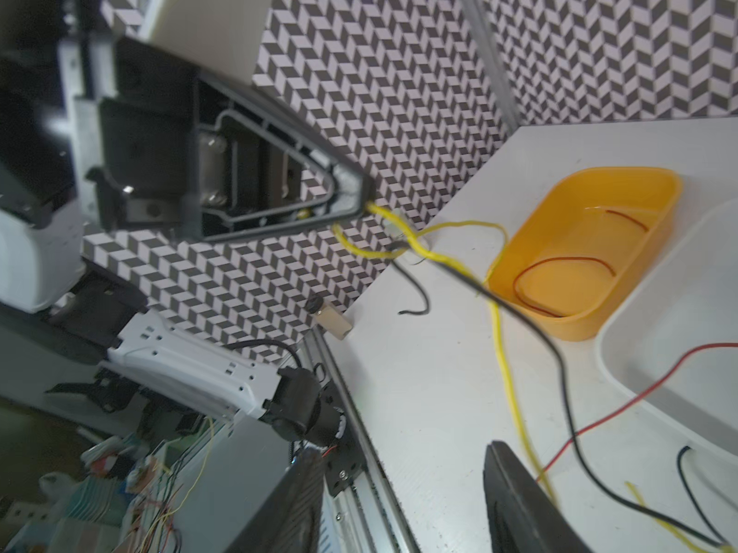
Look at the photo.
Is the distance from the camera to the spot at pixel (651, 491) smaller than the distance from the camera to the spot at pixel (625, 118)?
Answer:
yes
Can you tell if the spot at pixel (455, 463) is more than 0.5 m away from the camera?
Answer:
no
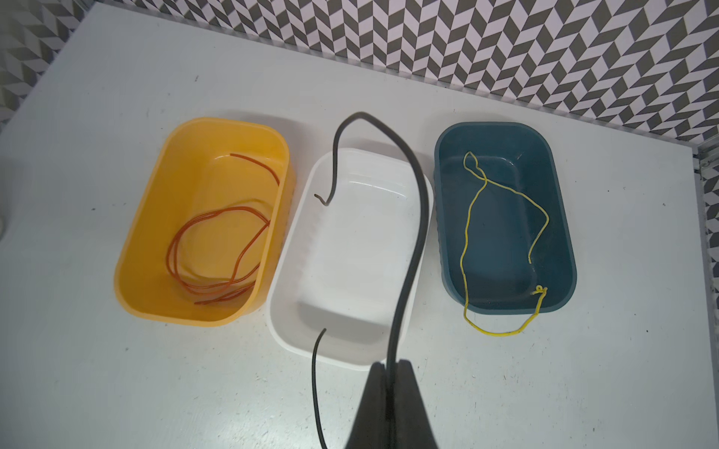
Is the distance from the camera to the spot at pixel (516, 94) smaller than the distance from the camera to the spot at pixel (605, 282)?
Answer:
no
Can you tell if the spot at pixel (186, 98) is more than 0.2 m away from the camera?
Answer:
yes
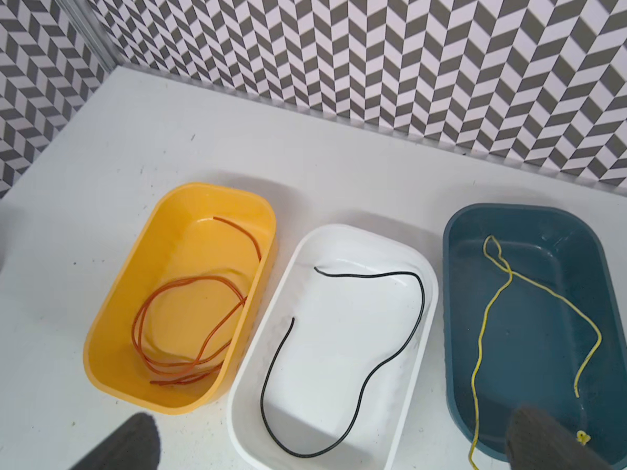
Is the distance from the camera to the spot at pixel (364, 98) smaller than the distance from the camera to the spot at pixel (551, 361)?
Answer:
no
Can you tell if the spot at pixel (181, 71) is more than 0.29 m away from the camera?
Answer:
yes
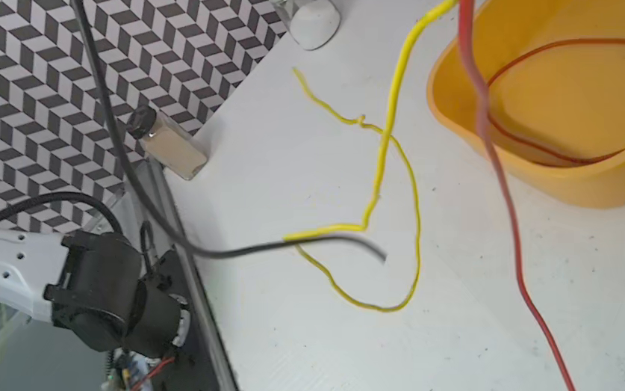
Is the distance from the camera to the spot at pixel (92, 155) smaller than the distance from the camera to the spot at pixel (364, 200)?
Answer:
no
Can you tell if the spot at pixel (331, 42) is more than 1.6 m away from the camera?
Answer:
no
